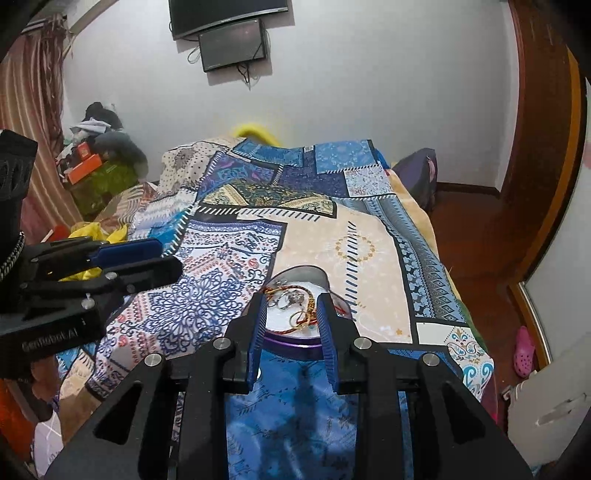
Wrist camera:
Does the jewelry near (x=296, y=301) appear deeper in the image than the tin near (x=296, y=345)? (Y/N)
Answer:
Y
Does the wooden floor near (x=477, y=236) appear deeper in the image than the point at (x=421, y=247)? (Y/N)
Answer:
Y
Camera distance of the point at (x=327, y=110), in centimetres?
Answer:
~121.9 cm
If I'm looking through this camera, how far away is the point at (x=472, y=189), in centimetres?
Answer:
~142.2 cm
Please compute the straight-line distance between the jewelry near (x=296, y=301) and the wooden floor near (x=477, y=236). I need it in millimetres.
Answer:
~1506 mm
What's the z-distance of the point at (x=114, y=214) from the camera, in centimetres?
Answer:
~93.1 cm
